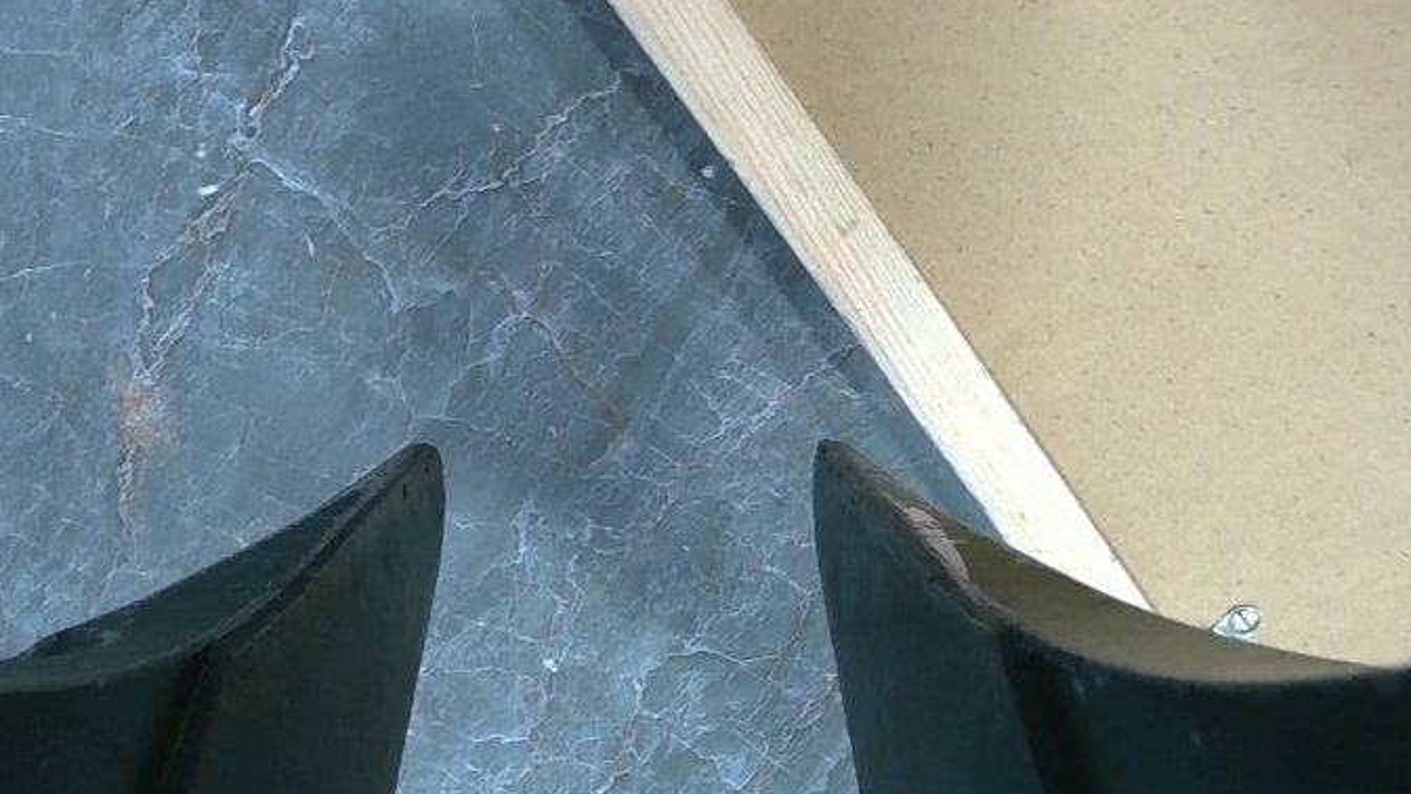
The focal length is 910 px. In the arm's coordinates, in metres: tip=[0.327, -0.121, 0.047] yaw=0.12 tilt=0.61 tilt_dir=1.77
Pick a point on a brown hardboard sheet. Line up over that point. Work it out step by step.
Brown hardboard sheet: at (1143, 51)
Going straight down, the gripper lands at: (635, 390)
Gap right in the picture ≈ 0.086 m
Gap up in the picture ≈ 0.065 m
Picture right, in the arm's axes = (cos(yaw), sin(yaw)) = (cos(0.12), sin(0.12)) = (0.993, 0.120)
Picture up, in the arm's axes = (-sin(yaw), cos(yaw)) = (-0.120, 0.993)
Move = gap right * picture right + gap up * picture up = 0.086 * (0.993, 0.120) + 0.065 * (-0.120, 0.993) = (0.078, 0.075) m
Goal = tip + move = (0.327, -0.121) + (0.078, 0.075) = (0.405, -0.046) m
Length of the move = sqrt(0.078^2 + 0.075^2) = 0.108 m
Lined up before moving (within 0.02 m)? 0.108 >= 0.02, so no
